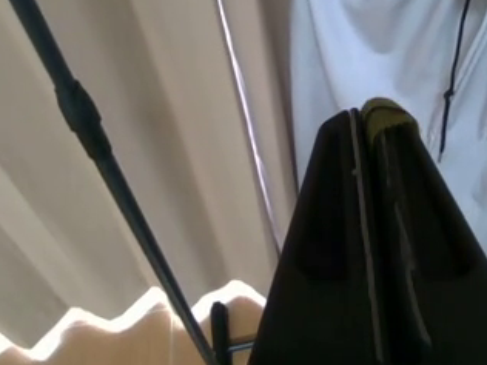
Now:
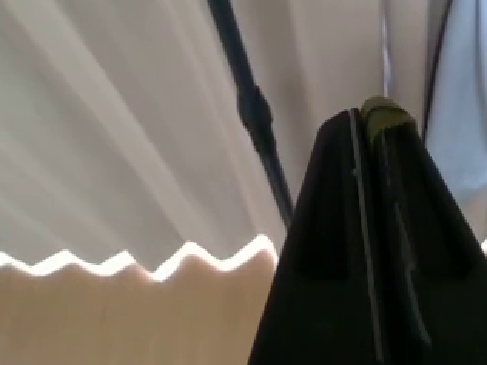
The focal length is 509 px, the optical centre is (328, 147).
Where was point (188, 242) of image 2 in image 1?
[72, 307]
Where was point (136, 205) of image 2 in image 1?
[4, 267]
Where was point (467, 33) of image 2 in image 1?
[307, 37]
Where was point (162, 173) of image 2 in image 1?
[24, 221]
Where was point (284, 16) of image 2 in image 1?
[131, 37]
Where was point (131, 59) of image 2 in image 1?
out of view
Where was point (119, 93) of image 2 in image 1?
out of view
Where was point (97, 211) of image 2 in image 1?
out of view
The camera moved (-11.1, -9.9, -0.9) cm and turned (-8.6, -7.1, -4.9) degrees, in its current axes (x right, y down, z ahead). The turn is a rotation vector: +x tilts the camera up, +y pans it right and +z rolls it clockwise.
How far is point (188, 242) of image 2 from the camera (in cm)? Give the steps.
Match in image 1: (72, 307)
Lens distortion: small
Without the rotation = (72, 307) rotated by (8.6, 7.1, 4.9) degrees = (145, 202)
Parallax in x = 145 − 188 = -43 px
Pixels from centre = 145 − 328 = -183 px
Depth = (focal length × move right − pixels from centre × move ahead) / parallax = (509 × (-11.1) − (-183) × (-0.9)) / (-43) = (-5649.9 − 164.7) / (-43) = -5814.6 / (-43) = 135.2 cm
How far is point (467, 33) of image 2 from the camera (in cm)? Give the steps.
Match in image 1: (307, 37)
Lens distortion: small
Without the rotation = (307, 37) rotated by (8.6, 7.1, 4.9) degrees = (384, -46)
Parallax in x = 384 − 467 = -83 px
Pixels from centre = 384 − 328 = 56 px
Depth = (focal length × move right − pixels from centre × move ahead) / parallax = (509 × (-11.1) − 56 × (-0.9)) / (-83) = (-5649.9 − (-50.4)) / (-83) = -5599.5 / (-83) = 67.5 cm
